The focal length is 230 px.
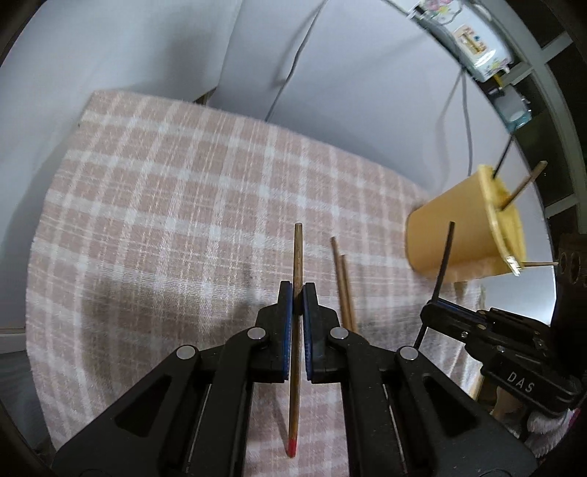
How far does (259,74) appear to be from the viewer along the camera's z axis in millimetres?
366

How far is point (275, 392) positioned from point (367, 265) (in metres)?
0.170

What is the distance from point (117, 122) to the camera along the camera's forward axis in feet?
0.571

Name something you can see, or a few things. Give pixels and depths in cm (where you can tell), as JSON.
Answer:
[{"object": "brown chopstick", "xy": [298, 257]}, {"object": "checked cloth", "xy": [165, 206], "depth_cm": 18.3}]

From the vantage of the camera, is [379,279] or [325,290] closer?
[325,290]

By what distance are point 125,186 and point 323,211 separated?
0.213 metres

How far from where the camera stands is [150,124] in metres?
0.193

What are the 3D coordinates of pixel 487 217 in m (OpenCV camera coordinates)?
(0.206, -0.015, 0.175)

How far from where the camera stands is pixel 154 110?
19.6 cm

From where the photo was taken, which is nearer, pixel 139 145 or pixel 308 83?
pixel 139 145

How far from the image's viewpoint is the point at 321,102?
372 millimetres

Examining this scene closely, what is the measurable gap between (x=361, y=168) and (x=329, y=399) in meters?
0.290

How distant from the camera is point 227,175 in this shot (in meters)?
0.217

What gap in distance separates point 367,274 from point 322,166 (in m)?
0.142

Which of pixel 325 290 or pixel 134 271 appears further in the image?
pixel 325 290

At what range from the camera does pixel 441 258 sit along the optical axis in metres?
0.248

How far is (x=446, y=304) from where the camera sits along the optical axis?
0.145 m

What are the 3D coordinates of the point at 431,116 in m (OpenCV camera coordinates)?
(0.229, -0.193, 0.291)
